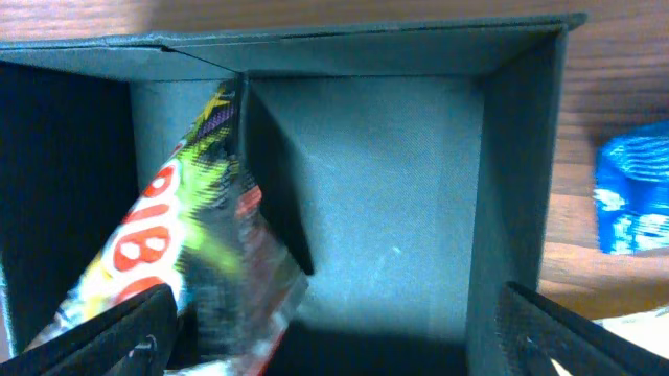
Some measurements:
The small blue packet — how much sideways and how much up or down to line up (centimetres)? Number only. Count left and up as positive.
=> (-11.9, +2.5)
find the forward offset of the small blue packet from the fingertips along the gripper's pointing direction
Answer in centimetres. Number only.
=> 5.4
